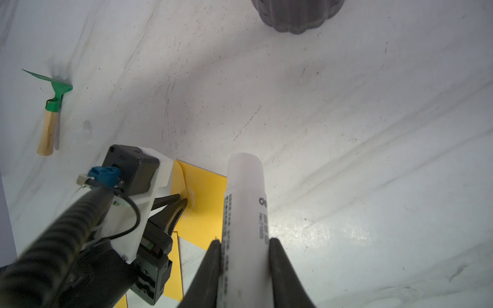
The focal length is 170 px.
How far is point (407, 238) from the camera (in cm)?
17.2
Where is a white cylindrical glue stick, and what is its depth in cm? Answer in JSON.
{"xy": [245, 278], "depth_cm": 6.8}
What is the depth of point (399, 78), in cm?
16.5
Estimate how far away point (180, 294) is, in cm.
28.2
